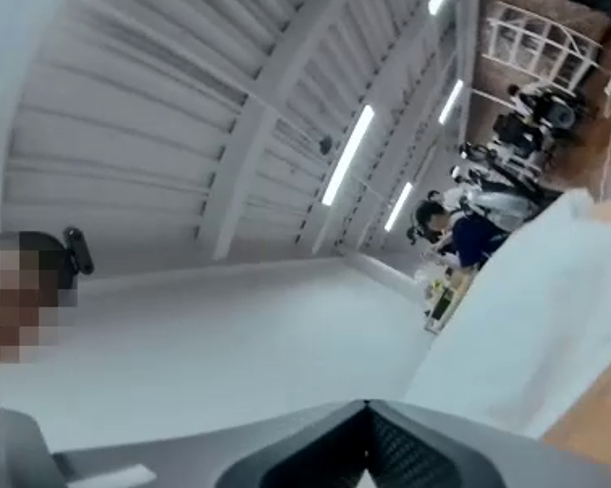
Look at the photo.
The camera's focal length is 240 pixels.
Q: Determine whether the spot at (199, 425) or the spot at (291, 155) is closer to the camera.
A: The spot at (199, 425).
Q: Measured from the camera, is the spot at (178, 293) farther than the spot at (312, 388)?
A: Yes.
Q: If I'm looking through this camera, how far away is the spot at (299, 391) in centimetres?
A: 126cm.
Q: ok so the spot at (223, 417) and the spot at (252, 88), which one is further away from the camera in this shot
A: The spot at (252, 88).
Q: How much is the distance from the spot at (178, 293) to the spot at (299, 391) in centimetres?
A: 114cm.
